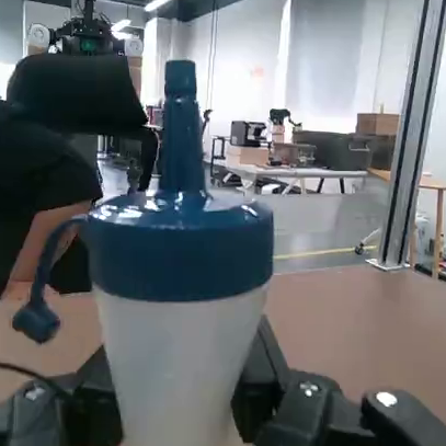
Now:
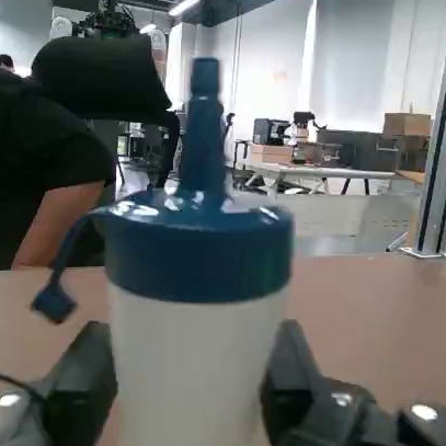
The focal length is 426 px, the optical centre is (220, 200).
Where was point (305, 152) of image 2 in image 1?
[281, 153]
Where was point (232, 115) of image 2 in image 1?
[209, 111]
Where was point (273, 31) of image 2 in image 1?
[248, 27]
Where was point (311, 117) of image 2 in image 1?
[287, 114]
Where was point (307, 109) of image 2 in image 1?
[283, 106]
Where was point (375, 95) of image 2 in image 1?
[348, 92]
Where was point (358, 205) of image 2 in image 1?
[333, 204]
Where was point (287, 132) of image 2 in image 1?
[264, 133]
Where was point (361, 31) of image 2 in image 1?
[334, 29]
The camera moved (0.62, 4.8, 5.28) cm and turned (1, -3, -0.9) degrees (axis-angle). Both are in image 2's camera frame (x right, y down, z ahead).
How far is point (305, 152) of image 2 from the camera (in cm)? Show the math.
Same point in image 1: (281, 153)
Lens distortion: small
With the camera's turn undone = (281, 153) rotated by (-1, 3, 0.9) degrees = (305, 161)
Shift in y = 161 − 152 = 9 px, too small to triangulate
Depth by eye ≈ 246.3 cm
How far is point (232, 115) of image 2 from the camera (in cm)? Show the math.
Same point in image 1: (209, 111)
Lens distortion: small
With the camera's turn undone = (209, 111) rotated by (-1, 3, 0.9) degrees = (233, 119)
Shift in y = 119 − 115 = 4 px, too small to triangulate
Depth by eye ≈ 650.5 cm
